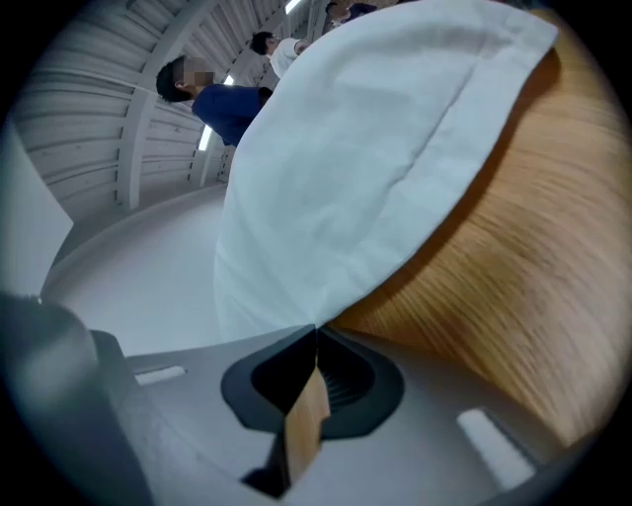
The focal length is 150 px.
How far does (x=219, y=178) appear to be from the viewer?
421.6 cm

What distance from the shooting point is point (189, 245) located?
1.61m

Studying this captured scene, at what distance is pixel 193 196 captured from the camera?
2.73 metres

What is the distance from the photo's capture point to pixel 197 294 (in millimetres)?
1176

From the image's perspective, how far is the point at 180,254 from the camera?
55.64 inches
